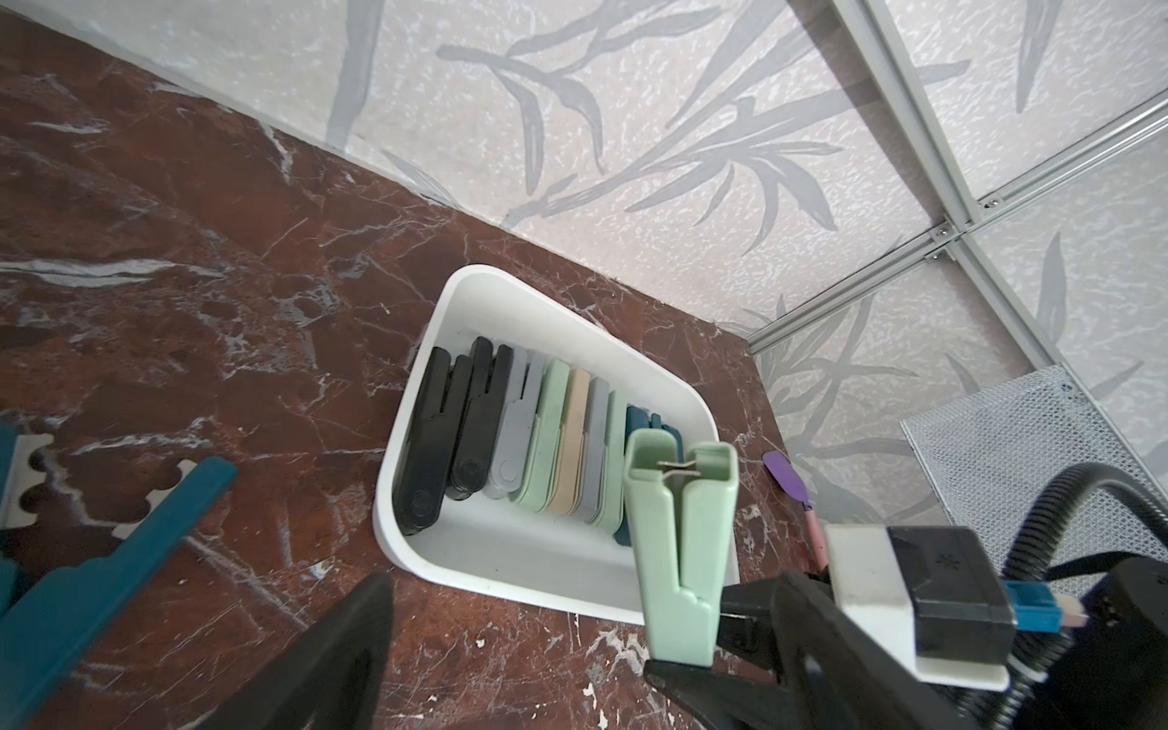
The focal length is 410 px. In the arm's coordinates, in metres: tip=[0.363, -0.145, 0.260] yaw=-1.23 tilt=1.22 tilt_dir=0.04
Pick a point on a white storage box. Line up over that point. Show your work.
White storage box: pixel (500, 551)
Going straight down, the gripper lands at: (328, 656)
Gap right in the picture ≈ 0.106 m
Gap up in the picture ≈ 0.072 m
Picture right, in the arm's axes = (cos(yaw), sin(yaw)) = (cos(-1.23), sin(-1.23)) = (0.334, -0.942)
Picture up, in the arm's axes = (-sin(yaw), cos(yaw)) = (0.942, 0.334)
Move = gap right × picture right + gap up × picture up = 0.106 × (0.334, -0.942) + 0.072 × (0.942, 0.334) = (0.103, -0.076) m
Target = tip + move = (0.363, -0.145) + (0.103, -0.076) = (0.466, -0.221) m
Distance to move = √(0.103² + (-0.076)²) = 0.128 m
Lined up before moving (within 0.02 m)? 0.128 ≥ 0.02, so no
